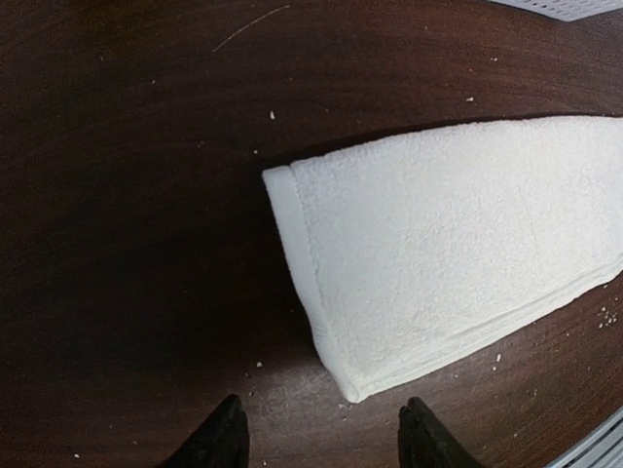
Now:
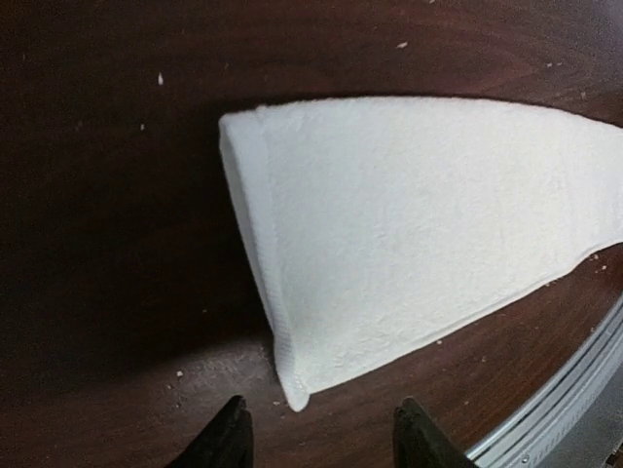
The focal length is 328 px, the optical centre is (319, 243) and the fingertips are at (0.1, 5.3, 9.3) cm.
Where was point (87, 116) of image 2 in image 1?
[208, 137]
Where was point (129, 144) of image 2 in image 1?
[242, 164]
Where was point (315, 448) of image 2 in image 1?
[370, 456]
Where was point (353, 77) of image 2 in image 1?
[426, 121]
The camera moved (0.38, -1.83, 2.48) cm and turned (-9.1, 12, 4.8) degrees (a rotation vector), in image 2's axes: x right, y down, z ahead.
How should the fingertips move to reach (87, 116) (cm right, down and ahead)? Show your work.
Match in image 1: (208, 137)
Lens distortion: too large to triangulate
Estimated depth ≈ 10.4 cm
Right of the camera ≈ -9.5 cm
Down from the camera ≈ -5.2 cm
Offset = (right, down, depth) − fingertips = (-9.5, -5.2, 10.4) − (0.1, 5.3, 9.3) = (-9.6, -10.5, 1.1) cm
If I closed now, would that point be between the fingertips? no
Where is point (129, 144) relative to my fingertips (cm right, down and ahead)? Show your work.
Match in image 1: (242, 164)
Lens distortion: too large to triangulate
Estimated depth ≈ 11.3 cm
Right of the camera ≈ -7.6 cm
Down from the camera ≈ -4.0 cm
Offset = (right, down, depth) − fingertips = (-7.6, -4.0, 11.3) − (0.1, 5.3, 9.3) = (-7.7, -9.3, 2.0) cm
If I closed now, would that point be between the fingertips? no
